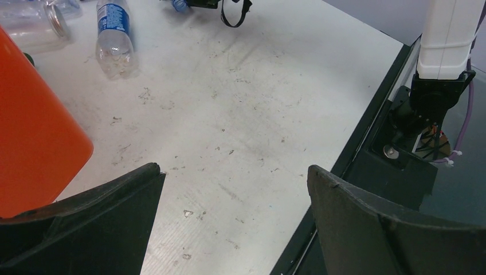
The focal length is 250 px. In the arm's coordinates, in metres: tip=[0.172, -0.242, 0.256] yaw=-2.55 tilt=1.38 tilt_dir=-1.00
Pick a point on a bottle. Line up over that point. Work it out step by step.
Bottle: pixel (115, 57)
Where the gripper would land: (216, 230)
Gap right in the picture ≈ -0.197 m
Gap up in the picture ≈ 0.275 m
Picture right, in the arm's axes = (cos(yaw), sin(yaw)) = (cos(-2.55), sin(-2.55)) = (-0.830, -0.558)
Picture up, in the arm's axes = (-sin(yaw), cos(yaw)) = (0.558, -0.830)
Move = gap right × picture right + gap up × picture up = -0.197 × (-0.830, -0.558) + 0.275 × (0.558, -0.830) = (0.317, -0.118) m
New position = tip + move = (0.172, -0.242) + (0.317, -0.118) = (0.489, -0.360) m
Length of the move = √(0.317² + (-0.118)²) = 0.338 m
Already lined up (within 0.02 m)? 0.338 ≥ 0.02, so no
